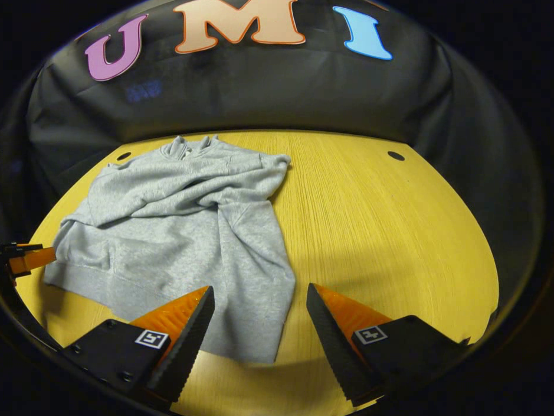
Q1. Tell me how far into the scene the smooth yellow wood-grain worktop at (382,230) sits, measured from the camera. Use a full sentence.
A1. The smooth yellow wood-grain worktop at (382,230) appears at a camera distance of 0.253 m.

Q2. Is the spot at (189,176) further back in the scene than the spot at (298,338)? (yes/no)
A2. Yes.

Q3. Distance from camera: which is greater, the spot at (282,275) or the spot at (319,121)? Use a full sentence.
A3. In terms of distance to the camera, between the spot at (282,275) and the spot at (319,121) the larger belongs to the spot at (319,121).

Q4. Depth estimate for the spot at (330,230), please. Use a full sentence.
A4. Along the camera's viewing axis, the spot at (330,230) is 0.255 m out.

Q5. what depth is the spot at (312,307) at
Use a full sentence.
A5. From where the picture was taken, the spot at (312,307) is about 0.129 m away.

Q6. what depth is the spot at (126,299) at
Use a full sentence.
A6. The spot at (126,299) appears at a camera distance of 0.138 m.

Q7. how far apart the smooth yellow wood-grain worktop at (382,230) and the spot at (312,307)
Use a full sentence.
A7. The real-world distance between the smooth yellow wood-grain worktop at (382,230) and the spot at (312,307) is approximately 0.186 m.

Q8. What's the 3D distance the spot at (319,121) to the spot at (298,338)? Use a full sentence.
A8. distance from the spot at (319,121) to the spot at (298,338) is roughly 0.601 m

